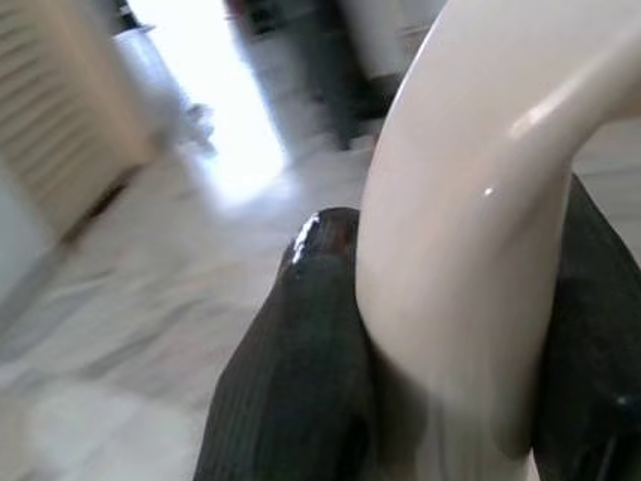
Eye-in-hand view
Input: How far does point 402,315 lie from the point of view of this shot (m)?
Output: 0.061 meters.
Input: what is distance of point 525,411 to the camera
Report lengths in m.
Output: 0.069 meters.
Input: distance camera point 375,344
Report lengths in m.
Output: 0.065 meters.
